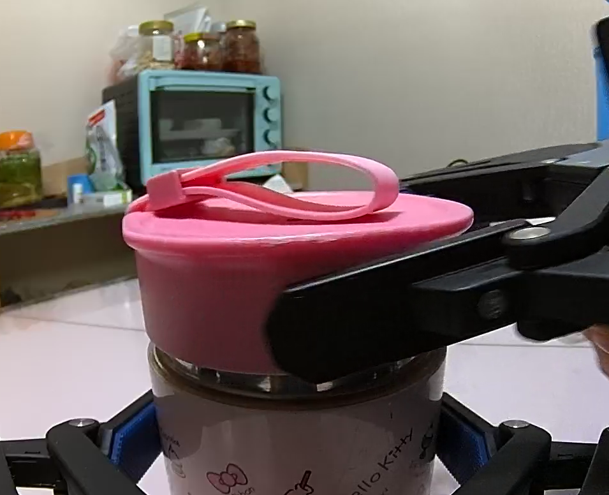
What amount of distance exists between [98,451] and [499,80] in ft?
3.366

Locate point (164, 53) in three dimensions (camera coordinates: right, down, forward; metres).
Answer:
(-0.339, -0.480, 1.072)

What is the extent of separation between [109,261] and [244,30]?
0.741 m

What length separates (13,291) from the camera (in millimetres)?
1045

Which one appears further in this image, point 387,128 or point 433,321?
point 387,128

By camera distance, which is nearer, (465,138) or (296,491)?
(296,491)

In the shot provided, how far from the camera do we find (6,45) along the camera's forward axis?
3.242 feet

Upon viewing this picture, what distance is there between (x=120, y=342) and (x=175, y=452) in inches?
12.36

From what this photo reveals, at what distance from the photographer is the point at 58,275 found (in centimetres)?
113.6

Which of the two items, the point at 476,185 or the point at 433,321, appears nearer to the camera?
the point at 433,321

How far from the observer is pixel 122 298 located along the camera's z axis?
50.7 centimetres

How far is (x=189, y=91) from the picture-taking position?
3.712ft

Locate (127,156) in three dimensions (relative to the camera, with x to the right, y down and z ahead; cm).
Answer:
(-43.0, -22.8, 110.2)

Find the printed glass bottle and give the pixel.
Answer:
(296,455)

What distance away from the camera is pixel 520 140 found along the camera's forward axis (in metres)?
0.902

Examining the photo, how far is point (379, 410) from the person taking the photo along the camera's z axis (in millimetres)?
93

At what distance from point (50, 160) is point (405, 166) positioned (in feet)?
2.966

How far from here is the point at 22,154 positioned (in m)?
0.968
